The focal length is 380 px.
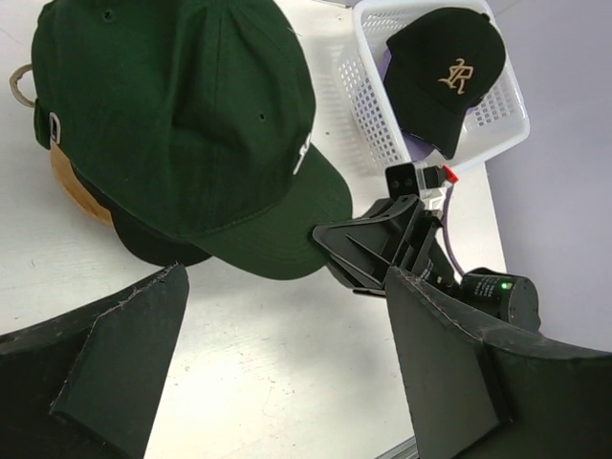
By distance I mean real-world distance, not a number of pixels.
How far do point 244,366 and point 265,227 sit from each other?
23.7cm

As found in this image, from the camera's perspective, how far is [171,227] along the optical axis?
9.57 inches

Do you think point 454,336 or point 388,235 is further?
point 388,235

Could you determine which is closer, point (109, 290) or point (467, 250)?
point (109, 290)

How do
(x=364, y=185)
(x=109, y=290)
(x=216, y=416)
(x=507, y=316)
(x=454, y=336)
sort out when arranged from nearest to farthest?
(x=454, y=336) → (x=507, y=316) → (x=109, y=290) → (x=216, y=416) → (x=364, y=185)

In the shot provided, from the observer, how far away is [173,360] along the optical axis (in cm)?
41.8

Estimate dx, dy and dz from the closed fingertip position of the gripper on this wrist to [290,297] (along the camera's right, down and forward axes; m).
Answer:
(-0.006, 0.070, 0.353)

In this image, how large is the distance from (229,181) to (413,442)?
21.29 inches

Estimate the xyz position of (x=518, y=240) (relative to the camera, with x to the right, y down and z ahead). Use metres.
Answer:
(0.462, 0.016, 0.782)

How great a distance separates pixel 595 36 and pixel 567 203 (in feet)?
0.94

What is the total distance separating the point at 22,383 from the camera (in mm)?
62

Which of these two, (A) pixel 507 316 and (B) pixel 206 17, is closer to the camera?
(B) pixel 206 17

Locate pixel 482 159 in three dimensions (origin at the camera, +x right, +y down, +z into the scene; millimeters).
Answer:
(294, -118, 596)

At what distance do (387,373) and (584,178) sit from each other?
0.50 metres

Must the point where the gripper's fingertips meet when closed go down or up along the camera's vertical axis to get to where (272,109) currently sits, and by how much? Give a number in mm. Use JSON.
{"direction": "up", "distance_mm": 92}

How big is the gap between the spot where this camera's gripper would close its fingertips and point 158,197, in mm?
121

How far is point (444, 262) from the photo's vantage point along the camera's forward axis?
0.37 m

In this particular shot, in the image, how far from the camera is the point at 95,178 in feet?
0.74

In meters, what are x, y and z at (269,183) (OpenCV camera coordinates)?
(-0.020, -0.034, 0.255)

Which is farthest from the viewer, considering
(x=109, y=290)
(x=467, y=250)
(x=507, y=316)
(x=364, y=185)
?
(x=467, y=250)

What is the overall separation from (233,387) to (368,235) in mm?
255

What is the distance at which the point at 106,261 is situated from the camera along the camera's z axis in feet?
1.30

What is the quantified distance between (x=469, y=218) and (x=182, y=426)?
603 millimetres

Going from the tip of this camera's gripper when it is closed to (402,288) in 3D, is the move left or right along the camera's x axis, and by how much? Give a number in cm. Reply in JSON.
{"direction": "right", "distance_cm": 4.1}

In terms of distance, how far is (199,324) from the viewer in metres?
0.44

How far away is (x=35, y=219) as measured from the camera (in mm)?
369

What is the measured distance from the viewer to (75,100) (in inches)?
8.05
